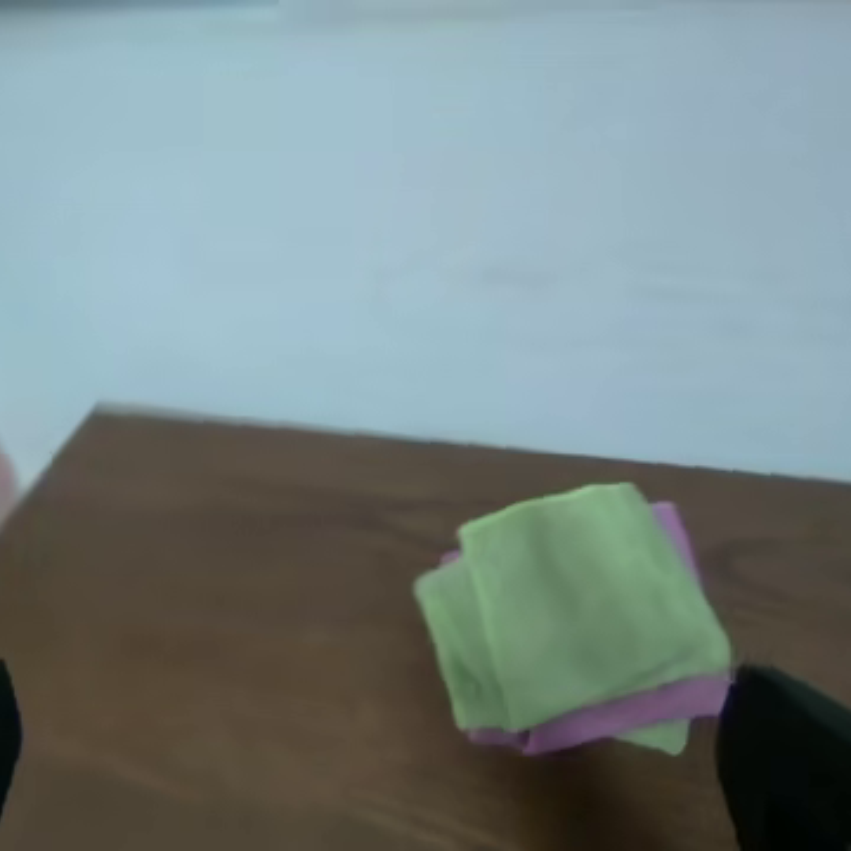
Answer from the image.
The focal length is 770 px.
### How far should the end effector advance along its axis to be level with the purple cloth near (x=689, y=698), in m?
0.256 m

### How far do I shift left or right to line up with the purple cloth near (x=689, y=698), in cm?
19.0 cm right

